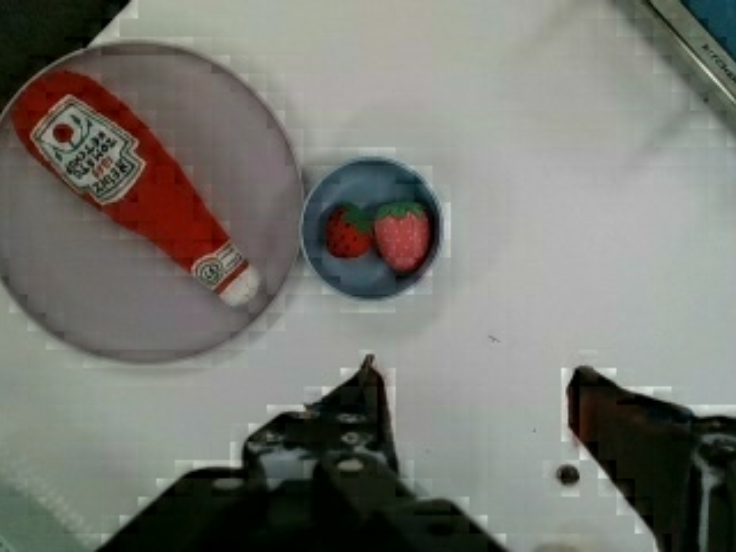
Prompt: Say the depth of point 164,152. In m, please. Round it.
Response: Its depth is about 0.55 metres.

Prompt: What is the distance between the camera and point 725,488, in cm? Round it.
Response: Approximately 12 centimetres.

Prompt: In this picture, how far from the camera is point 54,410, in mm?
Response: Roughly 579 millimetres.

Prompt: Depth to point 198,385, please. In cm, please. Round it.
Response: It's 58 centimetres away.

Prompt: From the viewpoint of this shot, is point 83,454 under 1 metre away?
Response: yes

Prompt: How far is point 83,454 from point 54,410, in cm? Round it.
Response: I'd say 4 centimetres.

